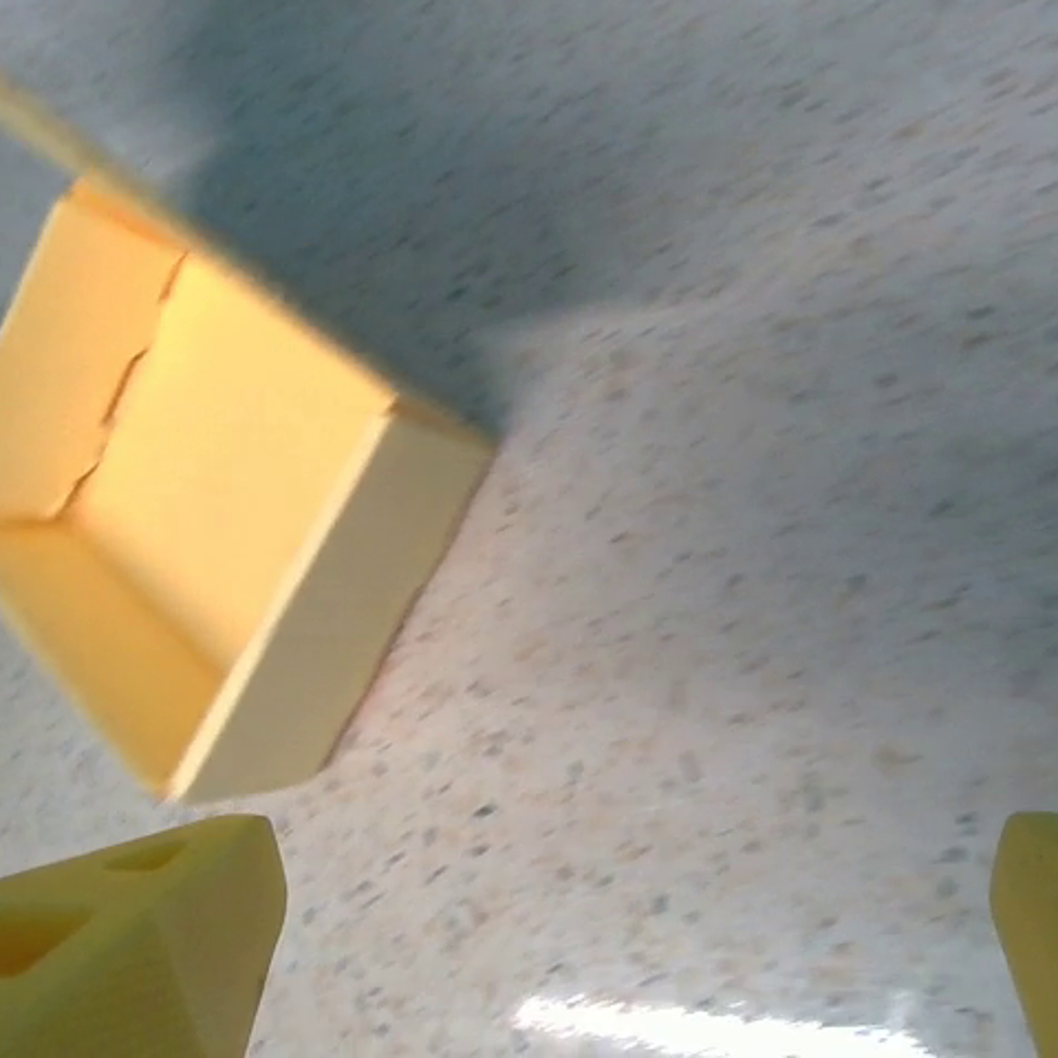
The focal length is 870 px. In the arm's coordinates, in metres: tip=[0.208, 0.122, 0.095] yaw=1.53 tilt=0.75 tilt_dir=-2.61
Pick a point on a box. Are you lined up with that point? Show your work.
Box: at (201, 541)
Where the gripper would land, going straight down: (831, 771)
Offset right in the image ≈ -0.187 m
Offset up in the image ≈ 0.059 m
Image right, in the arm's axes = (cos(yaw), sin(yaw)) = (cos(1.53), sin(1.53)) = (0.041, 0.999)
Image up, in the arm's axes = (-sin(yaw), cos(yaw)) = (-0.999, 0.041)
Move = offset right × image right + offset up × image up = -0.187 × (0.041, 0.999) + 0.059 × (-0.999, 0.041) = (-0.067, -0.184) m
Goal = tip + move = (0.208, 0.122) + (-0.067, -0.184) = (0.141, -0.062) m
Distance to move = √((-0.067)² + (-0.184)²) = 0.196 m
Lined up (within 0.02 m)? 0.196 ≥ 0.02, so no
